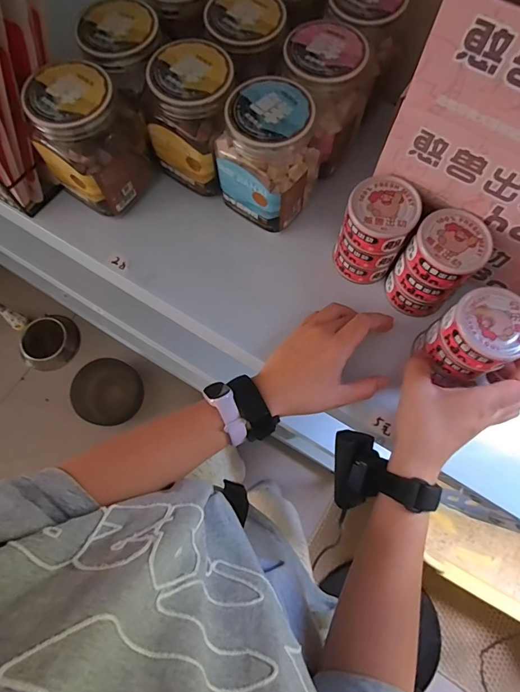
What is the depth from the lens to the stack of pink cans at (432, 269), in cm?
38.3
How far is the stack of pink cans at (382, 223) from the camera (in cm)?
39.6
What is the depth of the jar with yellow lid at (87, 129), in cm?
40.8
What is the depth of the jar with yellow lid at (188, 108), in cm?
41.6
